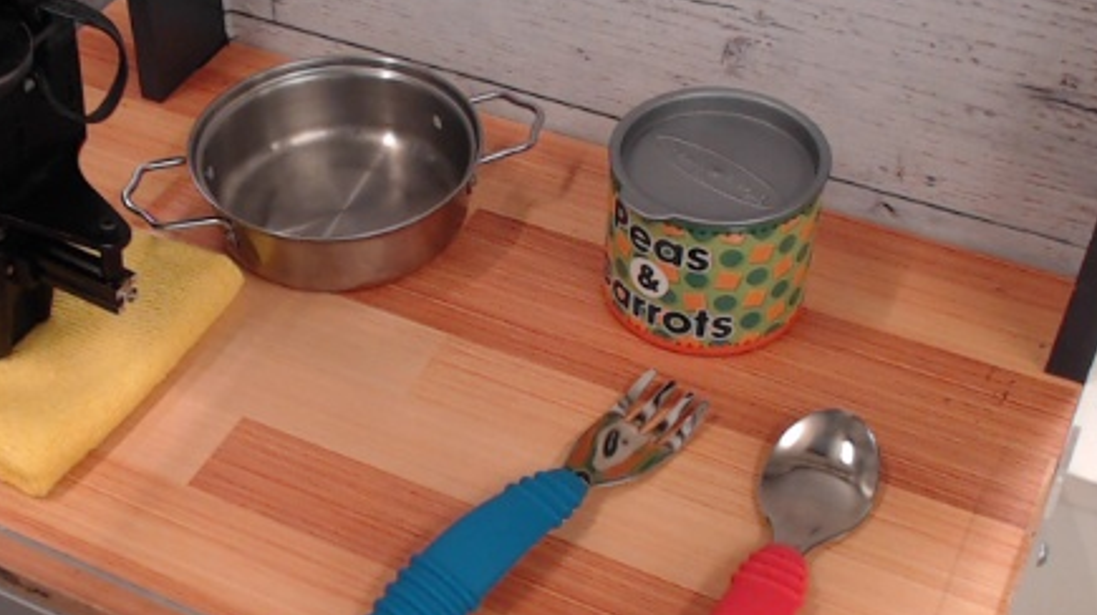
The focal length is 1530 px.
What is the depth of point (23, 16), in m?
0.411
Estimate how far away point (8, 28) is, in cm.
42.2
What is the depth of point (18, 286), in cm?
46.2
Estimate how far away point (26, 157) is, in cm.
44.8
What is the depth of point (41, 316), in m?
0.498
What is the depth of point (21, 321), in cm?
48.8
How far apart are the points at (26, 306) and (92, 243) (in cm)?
6.1
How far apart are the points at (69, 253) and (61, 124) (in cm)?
3.8
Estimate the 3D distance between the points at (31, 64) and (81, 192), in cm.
4.0
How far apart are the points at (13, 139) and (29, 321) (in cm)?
7.4
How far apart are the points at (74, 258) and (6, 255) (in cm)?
2.0
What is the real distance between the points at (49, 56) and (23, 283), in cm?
7.0
